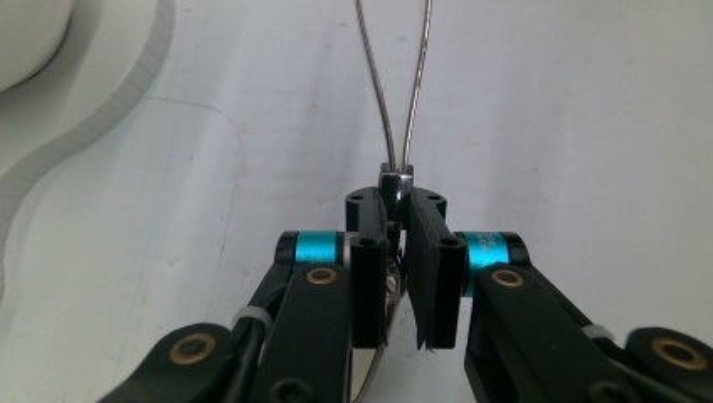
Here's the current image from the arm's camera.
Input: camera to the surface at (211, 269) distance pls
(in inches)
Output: Somewhere near 7 in.
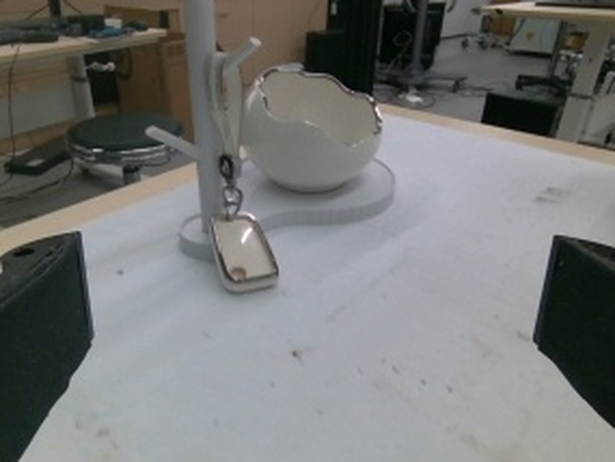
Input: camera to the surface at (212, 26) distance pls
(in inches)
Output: Somewhere near 12 in.
